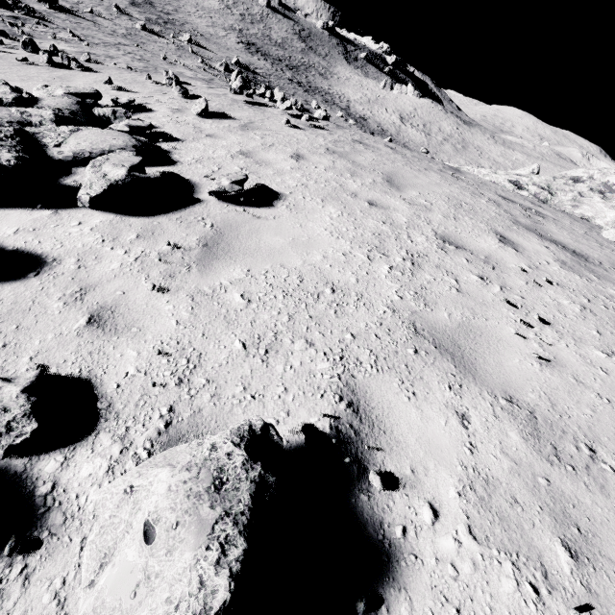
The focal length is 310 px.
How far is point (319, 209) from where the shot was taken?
4.54m

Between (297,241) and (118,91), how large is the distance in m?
9.33

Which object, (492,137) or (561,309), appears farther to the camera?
(492,137)

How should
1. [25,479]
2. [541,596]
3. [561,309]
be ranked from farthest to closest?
1. [561,309]
2. [25,479]
3. [541,596]

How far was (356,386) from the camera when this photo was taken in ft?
7.31

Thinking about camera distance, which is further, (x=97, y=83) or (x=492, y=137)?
(x=492, y=137)

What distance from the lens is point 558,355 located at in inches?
109

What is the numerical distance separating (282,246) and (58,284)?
216 centimetres

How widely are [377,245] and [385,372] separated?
205 cm

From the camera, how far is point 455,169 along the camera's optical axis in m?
8.84

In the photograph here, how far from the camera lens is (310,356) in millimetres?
2387

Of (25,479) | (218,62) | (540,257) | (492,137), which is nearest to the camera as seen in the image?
(25,479)

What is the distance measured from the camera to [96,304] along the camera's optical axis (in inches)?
99.3

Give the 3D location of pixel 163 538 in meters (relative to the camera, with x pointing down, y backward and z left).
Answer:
(0.88, -1.17, 0.55)

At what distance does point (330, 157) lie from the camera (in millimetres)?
6695

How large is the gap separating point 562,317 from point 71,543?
4311 mm

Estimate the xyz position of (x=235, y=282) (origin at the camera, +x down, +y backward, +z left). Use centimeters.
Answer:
(-24, -297, 69)

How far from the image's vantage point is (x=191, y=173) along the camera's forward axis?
16.3ft

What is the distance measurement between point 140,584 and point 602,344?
156 inches

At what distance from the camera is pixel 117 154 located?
421cm

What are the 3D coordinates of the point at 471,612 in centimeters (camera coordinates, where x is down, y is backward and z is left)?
(137, -138, -73)

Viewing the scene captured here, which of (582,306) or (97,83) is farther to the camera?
(97,83)

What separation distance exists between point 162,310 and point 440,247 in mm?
3479
